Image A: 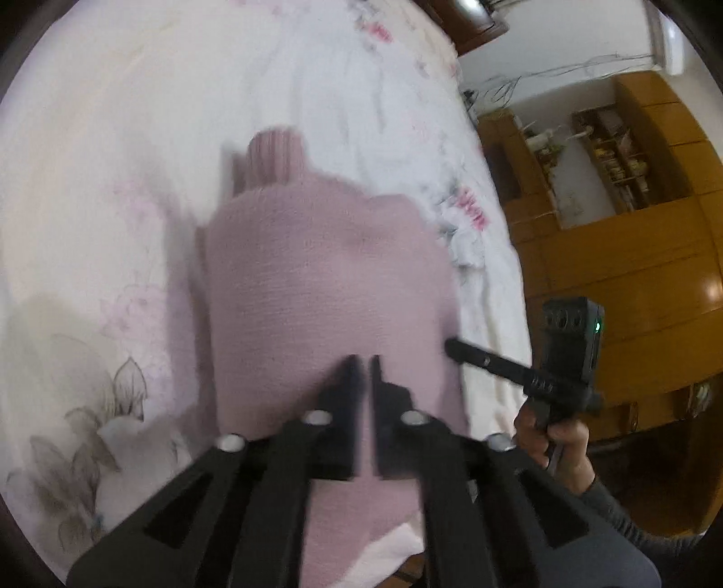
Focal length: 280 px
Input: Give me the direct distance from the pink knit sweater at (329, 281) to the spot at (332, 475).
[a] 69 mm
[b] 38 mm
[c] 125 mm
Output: [a] 69 mm
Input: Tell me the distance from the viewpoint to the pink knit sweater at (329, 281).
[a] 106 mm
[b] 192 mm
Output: [a] 106 mm
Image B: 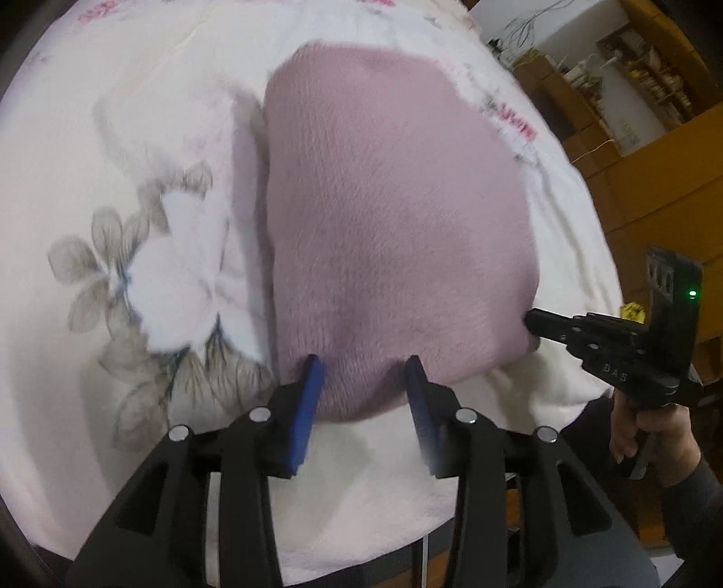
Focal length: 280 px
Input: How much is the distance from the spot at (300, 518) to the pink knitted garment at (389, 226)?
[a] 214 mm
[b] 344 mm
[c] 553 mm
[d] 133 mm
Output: [d] 133 mm
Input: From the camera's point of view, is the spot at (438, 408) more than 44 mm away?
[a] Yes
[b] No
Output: [a] Yes
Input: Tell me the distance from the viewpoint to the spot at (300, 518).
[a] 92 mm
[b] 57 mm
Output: [a] 92 mm
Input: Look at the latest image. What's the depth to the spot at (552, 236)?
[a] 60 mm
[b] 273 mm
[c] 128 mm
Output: [b] 273 mm
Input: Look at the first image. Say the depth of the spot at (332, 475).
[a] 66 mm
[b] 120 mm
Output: [a] 66 mm
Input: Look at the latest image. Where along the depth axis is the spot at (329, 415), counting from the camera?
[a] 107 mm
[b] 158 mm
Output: [a] 107 mm
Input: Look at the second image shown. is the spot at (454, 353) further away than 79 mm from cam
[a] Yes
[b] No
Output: [a] Yes
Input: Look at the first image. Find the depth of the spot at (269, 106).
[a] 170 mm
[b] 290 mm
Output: [a] 170 mm
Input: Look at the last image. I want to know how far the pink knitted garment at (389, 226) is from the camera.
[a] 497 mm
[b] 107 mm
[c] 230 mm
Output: [b] 107 mm
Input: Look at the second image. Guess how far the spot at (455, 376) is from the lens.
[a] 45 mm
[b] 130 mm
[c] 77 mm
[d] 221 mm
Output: [b] 130 mm
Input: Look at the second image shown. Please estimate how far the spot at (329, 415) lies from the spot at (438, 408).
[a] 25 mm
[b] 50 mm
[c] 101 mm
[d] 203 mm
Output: [b] 50 mm
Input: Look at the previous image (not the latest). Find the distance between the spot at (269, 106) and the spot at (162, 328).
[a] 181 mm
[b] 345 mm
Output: [a] 181 mm
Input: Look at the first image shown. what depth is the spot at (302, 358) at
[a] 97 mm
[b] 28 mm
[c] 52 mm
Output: [a] 97 mm
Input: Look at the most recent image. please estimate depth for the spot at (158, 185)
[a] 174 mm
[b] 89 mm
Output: [b] 89 mm
